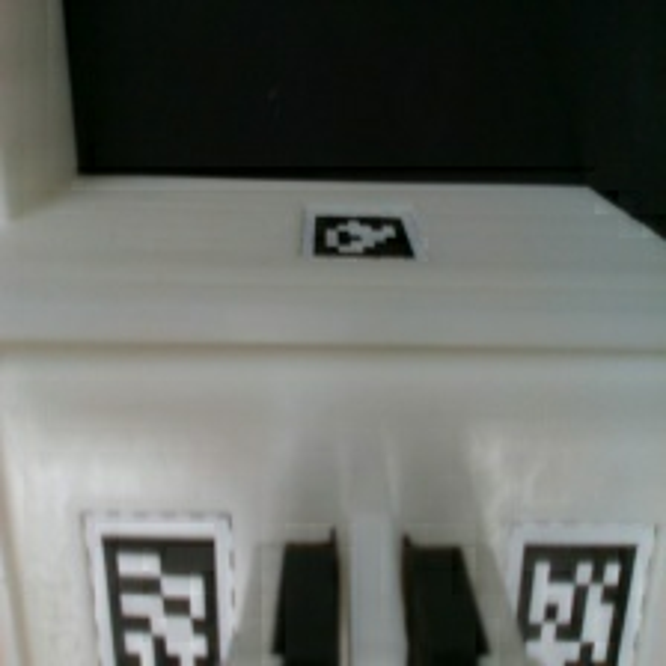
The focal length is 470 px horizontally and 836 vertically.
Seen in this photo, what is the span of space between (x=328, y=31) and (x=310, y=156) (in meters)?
0.018

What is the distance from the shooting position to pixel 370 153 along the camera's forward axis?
124 mm

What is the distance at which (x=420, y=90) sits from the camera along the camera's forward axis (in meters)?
0.121

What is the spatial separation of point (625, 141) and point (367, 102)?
6.9cm

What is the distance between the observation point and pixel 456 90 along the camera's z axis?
0.122 meters

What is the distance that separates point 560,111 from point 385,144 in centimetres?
4.6

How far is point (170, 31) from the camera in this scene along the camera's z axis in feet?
0.384

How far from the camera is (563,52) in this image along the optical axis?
12.0cm

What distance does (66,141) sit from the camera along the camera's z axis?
4.65 inches

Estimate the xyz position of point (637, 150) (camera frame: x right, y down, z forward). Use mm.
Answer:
(80, -27, 126)

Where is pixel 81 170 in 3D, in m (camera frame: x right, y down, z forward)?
(-0.067, -0.023, 0.123)

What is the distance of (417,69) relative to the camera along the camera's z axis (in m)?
0.120

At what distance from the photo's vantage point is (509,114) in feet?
0.404

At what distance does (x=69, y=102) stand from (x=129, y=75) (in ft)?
0.050

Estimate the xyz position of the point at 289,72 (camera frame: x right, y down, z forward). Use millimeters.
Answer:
(-12, -37, 120)

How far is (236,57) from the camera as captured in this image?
0.119 meters

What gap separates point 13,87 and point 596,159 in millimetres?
135
